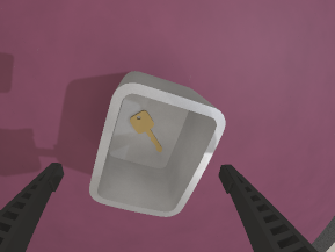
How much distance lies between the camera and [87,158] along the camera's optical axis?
197mm

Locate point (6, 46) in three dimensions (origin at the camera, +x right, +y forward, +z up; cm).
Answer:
(-16.5, 13.8, 8.0)

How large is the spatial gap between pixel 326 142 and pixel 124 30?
1.092 ft

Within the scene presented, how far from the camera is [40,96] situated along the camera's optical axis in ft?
0.541

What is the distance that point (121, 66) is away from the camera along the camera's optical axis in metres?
0.167

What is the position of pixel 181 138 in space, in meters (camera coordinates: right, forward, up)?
(0.013, 0.187, -0.012)

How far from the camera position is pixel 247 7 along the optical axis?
0.525ft

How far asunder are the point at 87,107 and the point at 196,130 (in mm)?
105

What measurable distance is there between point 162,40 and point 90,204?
21.1 cm

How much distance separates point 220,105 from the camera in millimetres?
194

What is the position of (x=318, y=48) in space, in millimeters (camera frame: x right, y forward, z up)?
(200, 186, 91)

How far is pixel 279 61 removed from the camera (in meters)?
0.186

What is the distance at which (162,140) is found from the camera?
0.645ft

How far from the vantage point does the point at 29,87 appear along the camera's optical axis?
15.9cm

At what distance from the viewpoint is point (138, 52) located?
0.164 meters
